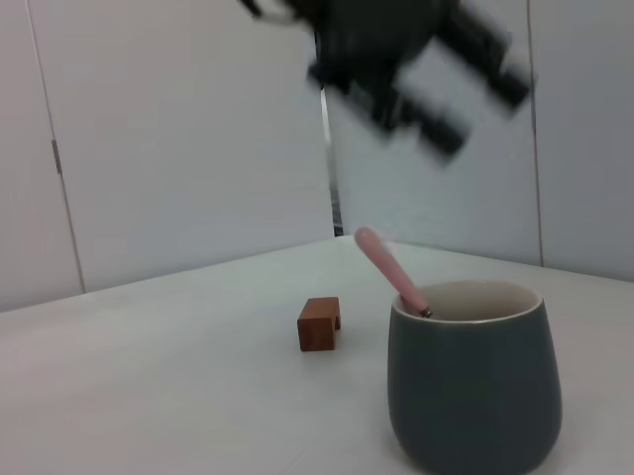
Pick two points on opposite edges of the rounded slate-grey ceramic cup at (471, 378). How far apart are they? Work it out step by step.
True size ≈ 8.7 cm
Edges: (388, 378), (558, 378)
Size in the image = 558 - 388 = 170 px
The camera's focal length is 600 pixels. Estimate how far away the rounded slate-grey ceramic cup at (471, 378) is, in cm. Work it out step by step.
Depth = focal length * true size / size in the image = 600 * 8.7 / 170 = 30.7 cm
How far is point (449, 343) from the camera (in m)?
0.294
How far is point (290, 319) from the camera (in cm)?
61.9
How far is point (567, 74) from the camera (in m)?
0.625
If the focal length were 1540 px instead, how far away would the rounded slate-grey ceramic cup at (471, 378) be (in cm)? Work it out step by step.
Depth = focal length * true size / size in the image = 1540 * 8.7 / 170 = 78.8 cm
